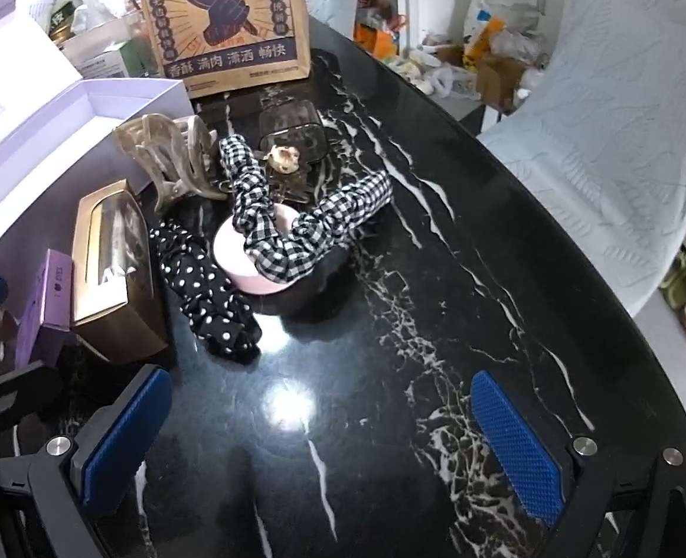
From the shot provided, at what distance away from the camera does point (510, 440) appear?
8.3 cm

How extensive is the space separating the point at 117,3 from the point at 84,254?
0.493 metres

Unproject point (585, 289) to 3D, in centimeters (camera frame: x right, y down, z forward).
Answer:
(13.8, 0.8, 17.3)

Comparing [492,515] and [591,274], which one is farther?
[591,274]

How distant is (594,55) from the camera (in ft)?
1.515

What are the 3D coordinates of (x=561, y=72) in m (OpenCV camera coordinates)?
(0.439, -0.395, 0.535)

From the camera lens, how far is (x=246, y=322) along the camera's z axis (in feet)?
0.554

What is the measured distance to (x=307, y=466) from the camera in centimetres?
13.6

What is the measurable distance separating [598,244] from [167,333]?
630 millimetres

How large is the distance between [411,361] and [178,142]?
16.5 cm

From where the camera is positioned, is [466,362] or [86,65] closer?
[466,362]

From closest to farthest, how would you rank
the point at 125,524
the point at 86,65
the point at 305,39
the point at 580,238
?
the point at 125,524 < the point at 305,39 < the point at 86,65 < the point at 580,238

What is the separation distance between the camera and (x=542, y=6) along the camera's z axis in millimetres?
1345

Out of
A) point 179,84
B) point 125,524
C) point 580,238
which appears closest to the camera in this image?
point 125,524

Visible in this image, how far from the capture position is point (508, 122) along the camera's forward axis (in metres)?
0.673

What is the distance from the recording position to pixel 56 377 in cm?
10.5

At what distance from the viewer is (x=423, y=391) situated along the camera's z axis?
0.152 metres

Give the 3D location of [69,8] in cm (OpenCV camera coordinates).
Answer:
(-49.4, -49.1, 37.8)

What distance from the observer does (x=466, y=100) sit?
1613 mm

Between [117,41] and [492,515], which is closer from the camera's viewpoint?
[492,515]

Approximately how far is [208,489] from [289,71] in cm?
35.4
